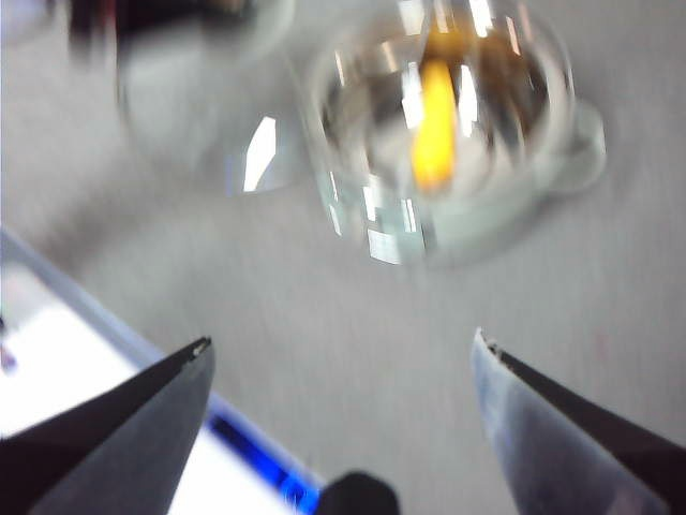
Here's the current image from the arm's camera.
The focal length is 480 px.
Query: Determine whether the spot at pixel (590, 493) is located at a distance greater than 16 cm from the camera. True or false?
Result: false
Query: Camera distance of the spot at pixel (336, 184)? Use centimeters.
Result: approximately 42.5 cm
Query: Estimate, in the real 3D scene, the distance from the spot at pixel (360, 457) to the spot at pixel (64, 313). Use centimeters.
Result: approximately 35.8 cm
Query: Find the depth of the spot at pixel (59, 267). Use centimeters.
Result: approximately 56.1 cm
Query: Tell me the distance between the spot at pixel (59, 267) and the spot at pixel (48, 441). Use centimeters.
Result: approximately 57.1 cm
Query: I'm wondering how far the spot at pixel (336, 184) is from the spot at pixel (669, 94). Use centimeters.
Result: approximately 39.9 cm
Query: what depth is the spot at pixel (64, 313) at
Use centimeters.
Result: approximately 53.5 cm
